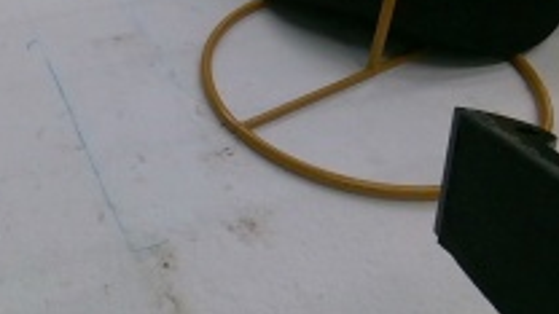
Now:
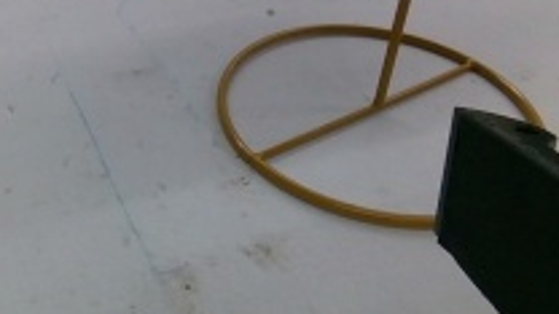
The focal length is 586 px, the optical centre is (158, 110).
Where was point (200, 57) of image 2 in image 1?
[184, 22]
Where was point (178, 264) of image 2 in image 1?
[156, 240]
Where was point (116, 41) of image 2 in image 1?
[96, 6]
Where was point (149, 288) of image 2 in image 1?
[124, 266]
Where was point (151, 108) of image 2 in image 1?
[132, 76]
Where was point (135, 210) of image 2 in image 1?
[112, 184]
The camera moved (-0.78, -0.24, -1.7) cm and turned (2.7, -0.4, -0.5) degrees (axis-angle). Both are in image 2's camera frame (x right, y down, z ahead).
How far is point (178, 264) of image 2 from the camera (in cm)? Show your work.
Match in image 1: (156, 240)
Lens distortion: small
Corrected for the turn = (156, 240) rotated by (-2.7, 0.4, 0.5) degrees = (159, 269)
Parallax in x = 159 - 178 = -19 px
Pixels from centre = 159 - 158 = 1 px
Depth = (focal length * move right - pixels from centre * move ahead) / parallax = (586 * (-0.78) - 1 * (-1.7)) / (-19) = (-457.08 - (-1.7)) / (-19) = -455.38 / (-19) = 24.0 cm
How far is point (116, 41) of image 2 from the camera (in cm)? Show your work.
Match in image 1: (96, 6)
Lens distortion: small
Corrected for the turn = (96, 6) rotated by (-2.7, 0.4, 0.5) degrees = (101, 34)
Parallax in x = 101 - 116 = -15 px
Pixels from centre = 101 - 158 = -57 px
Depth = (focal length * move right - pixels from centre * move ahead) / parallax = (586 * (-0.78) - (-57) * (-1.7)) / (-15) = (-457.08 - 96.9) / (-15) = -553.98 / (-15) = 36.9 cm
